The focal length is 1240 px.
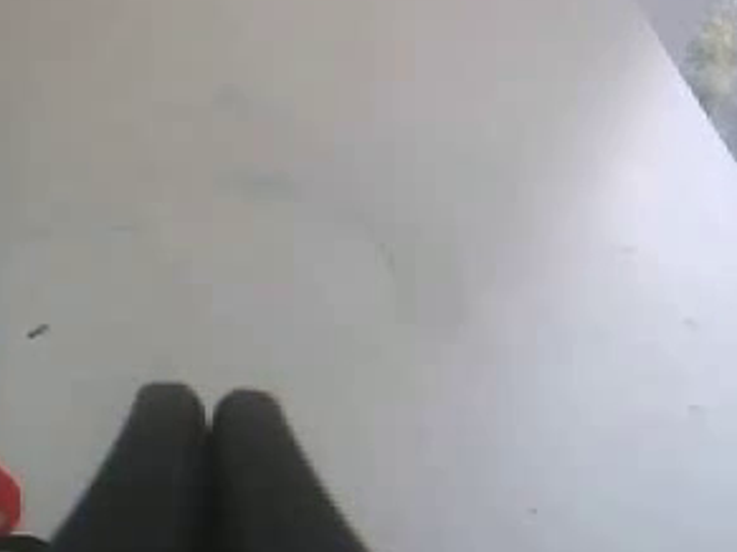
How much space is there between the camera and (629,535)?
1.135 ft

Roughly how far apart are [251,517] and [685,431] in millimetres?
305

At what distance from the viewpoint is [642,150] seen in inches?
19.32

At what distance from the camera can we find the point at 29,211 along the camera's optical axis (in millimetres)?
381

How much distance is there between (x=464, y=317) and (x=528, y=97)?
140 millimetres

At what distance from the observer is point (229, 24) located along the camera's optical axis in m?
0.493

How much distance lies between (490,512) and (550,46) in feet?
0.849

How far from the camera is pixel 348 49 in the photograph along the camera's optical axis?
0.499 m

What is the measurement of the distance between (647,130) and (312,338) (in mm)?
197

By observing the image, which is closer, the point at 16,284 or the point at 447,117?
the point at 16,284

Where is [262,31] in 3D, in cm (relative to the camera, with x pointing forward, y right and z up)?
(49.4, -4.2, 9.8)

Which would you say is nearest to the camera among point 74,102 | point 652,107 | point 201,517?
point 201,517

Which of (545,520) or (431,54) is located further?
(431,54)

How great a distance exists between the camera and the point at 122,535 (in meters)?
0.089

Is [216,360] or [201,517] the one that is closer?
[201,517]

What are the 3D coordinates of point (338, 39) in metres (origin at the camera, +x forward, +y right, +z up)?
(0.504, -0.012, 0.096)

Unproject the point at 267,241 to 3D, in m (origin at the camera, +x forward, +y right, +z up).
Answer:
(0.397, -0.032, 0.011)

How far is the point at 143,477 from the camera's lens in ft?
0.318

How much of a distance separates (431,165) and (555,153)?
0.053 meters

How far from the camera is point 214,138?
1.417ft

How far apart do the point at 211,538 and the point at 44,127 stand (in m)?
0.339

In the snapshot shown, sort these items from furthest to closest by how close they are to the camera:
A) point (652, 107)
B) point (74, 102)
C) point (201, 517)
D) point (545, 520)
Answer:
point (652, 107) → point (74, 102) → point (545, 520) → point (201, 517)

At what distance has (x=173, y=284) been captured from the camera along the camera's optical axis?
1.220ft
